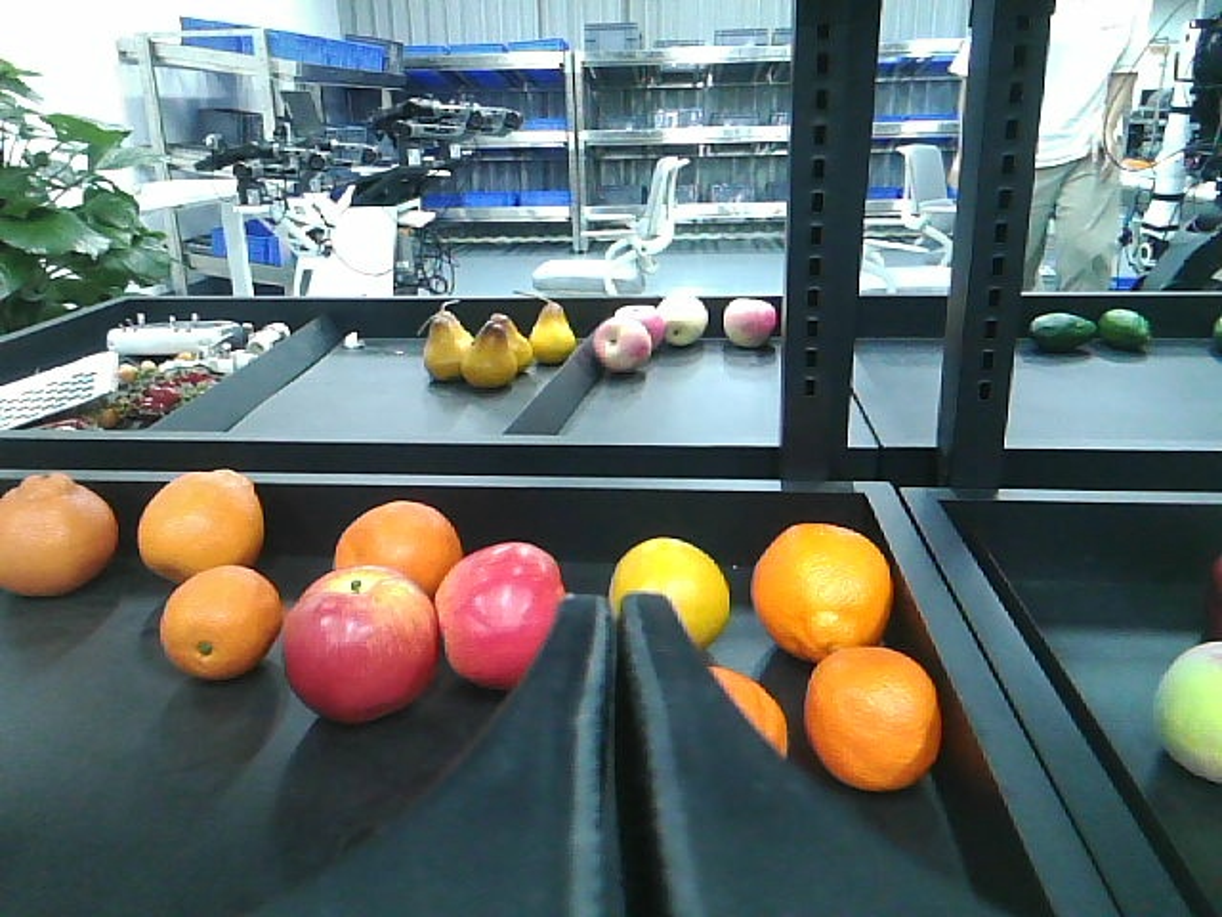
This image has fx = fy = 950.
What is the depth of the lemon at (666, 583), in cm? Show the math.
Physical size ≈ 8.2 cm
Edges: (617, 563), (730, 609)
Apparent size = √((730 − 617)² + (609 − 563)²) = 122 px
Depth = focal length × physical size / apparent size = 950 × 8.2 / 122 = 63.9 cm
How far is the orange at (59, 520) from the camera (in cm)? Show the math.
Physical size ≈ 9.6 cm
Edges: (59, 472), (59, 595)
Apparent size = 595 − 472 = 123 px
Depth = focal length × physical size / apparent size = 950 × 9.6 / 123 = 74.1 cm
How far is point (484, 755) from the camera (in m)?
0.080
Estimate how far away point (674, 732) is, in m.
0.084
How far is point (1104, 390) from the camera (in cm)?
123.8
